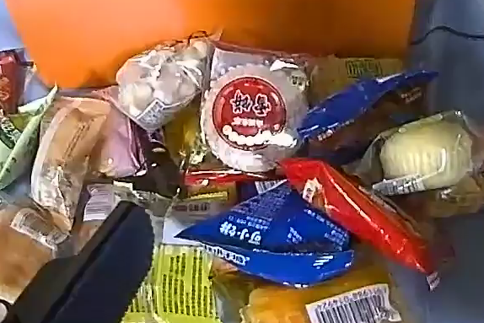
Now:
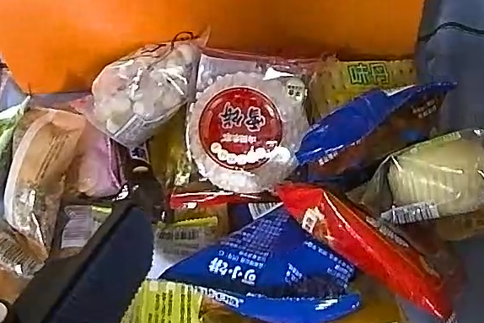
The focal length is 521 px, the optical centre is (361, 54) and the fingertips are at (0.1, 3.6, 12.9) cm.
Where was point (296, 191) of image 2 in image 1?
[297, 163]
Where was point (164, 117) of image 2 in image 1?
[181, 104]
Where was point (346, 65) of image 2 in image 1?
[344, 61]
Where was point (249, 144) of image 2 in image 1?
[257, 127]
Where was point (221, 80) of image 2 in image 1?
[232, 70]
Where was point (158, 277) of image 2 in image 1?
[173, 238]
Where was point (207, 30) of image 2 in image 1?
[219, 29]
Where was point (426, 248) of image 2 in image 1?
[413, 216]
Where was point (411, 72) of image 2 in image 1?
[401, 66]
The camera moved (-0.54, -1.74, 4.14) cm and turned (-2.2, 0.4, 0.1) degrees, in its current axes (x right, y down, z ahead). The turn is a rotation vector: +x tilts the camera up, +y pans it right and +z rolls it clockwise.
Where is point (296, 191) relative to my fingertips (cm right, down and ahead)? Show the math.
In image 1: (297, 163)
Lens distortion: small
With the camera's turn undone = (297, 163) rotated by (2.2, -0.4, -0.1) degrees = (294, 142)
Disparity in y = 142 - 191 = -49 px
Pixels from centre = 142 - 54 = 88 px
Depth = (focal length × move down - pixels from centre × move ahead) / disparity = (521 × (-1.74) - 88 × 4.14) / (-49) = (-906.54 - 364.32) / (-49) = -1270.86 / (-49) = 25.9 cm
Right of the camera ≈ -3.3 cm
Down from the camera ≈ 7.0 cm
From the fingertips = (right, down, depth) - fingertips = (-3.3, 7.0, 25.9) - (0.1, 3.6, 12.9) = (-3.4, 3.4, 13.0) cm
Is that point where the fingertips would close? no
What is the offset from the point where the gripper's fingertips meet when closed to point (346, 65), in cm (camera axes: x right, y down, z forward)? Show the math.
In image 1: (344, 61)
Lens distortion: small
With the camera's turn undone = (344, 61) rotated by (2.2, -0.4, -0.1) degrees = (340, 41)
Disparity in y = 41 - 65 = -24 px
Pixels from centre = 41 - 54 = -13 px
Depth = (focal length × move down - pixels from centre × move ahead) / disparity = (521 × (-1.74) - (-13) × 4.14) / (-24) = (-906.54 - (-53.82)) / (-24) = -852.72 / (-24) = 35.5 cm
Right of the camera = (x - centre x) × depth / focal length = (346 - 361) × 35.5 / 521 = -1.0 cm
Down from the camera = (y - centre y) × depth / focal length = (65 - 54) × 35.5 / 521 = 0.7 cm
From the fingertips = (right, down, depth) - fingertips = (-1.0, 0.7, 35.5) - (0.1, 3.6, 12.9) = (-1.1, -2.9, 22.6) cm
Is that point where the fingertips would close? no
